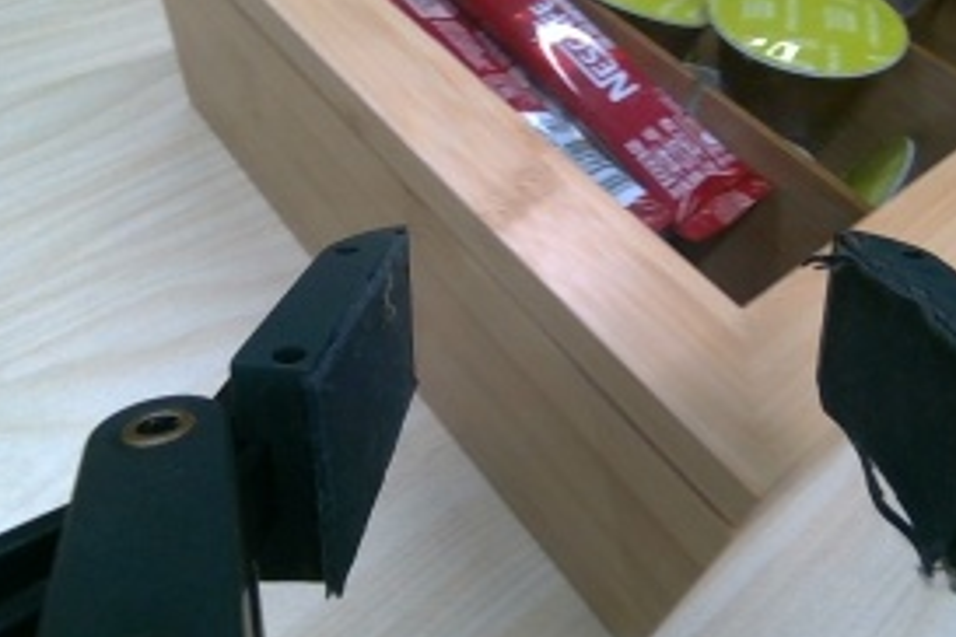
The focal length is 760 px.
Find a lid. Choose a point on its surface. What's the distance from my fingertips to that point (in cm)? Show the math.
Where the fingertips would meet: at (621, 299), depth ≈ 11.4 cm
Lid: at (810, 26), depth ≈ 20.1 cm
Forward = object depth − fingertip depth = 20.1 − 11.4 = 8.7 cm
Right of the fingertips ≈ 5.8 cm
Down from the fingertips ≈ -6.6 cm
Total distance = √(forward² + right² + down²) = √(8.7² + 5.8² + (-6.6)²) = 12.4 cm
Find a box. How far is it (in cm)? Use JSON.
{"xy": [614, 344], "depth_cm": 12.0}
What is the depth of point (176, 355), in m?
0.204
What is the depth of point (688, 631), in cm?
17.5
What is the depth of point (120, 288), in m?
0.216
